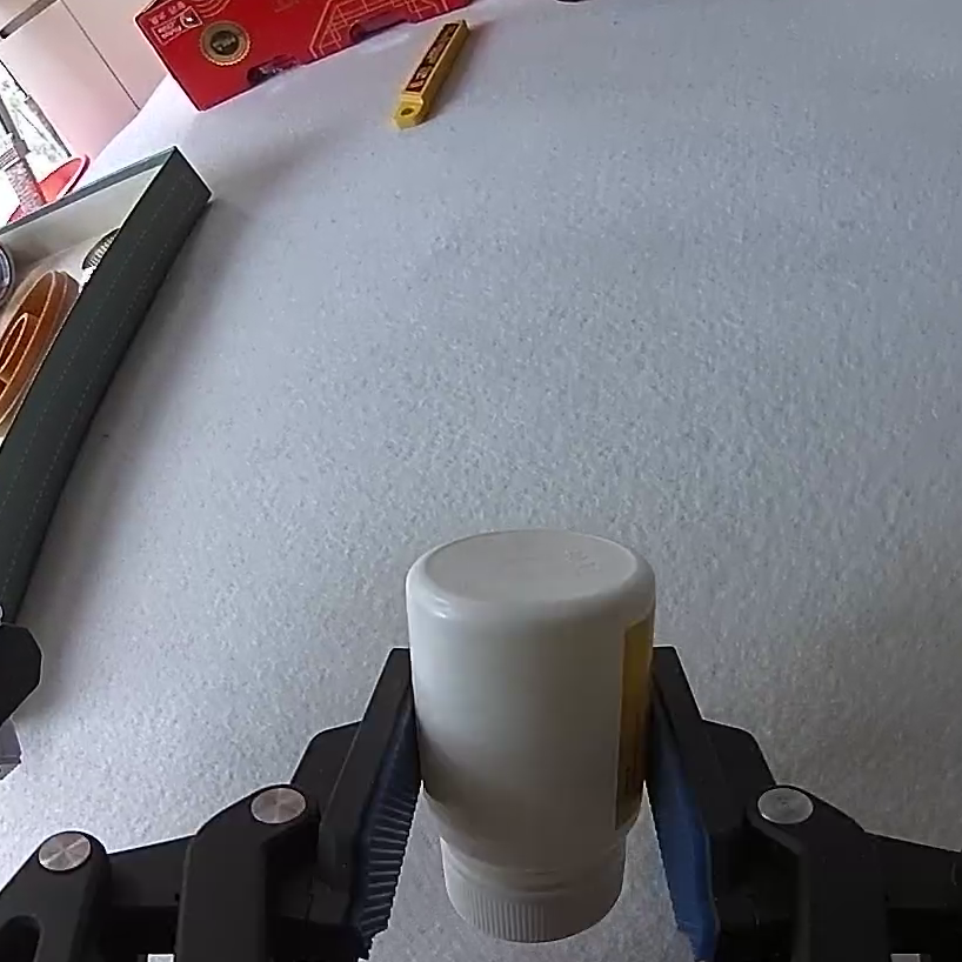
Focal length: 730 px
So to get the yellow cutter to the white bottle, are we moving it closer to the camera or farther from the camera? closer
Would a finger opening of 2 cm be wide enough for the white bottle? no
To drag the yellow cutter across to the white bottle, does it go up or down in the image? down
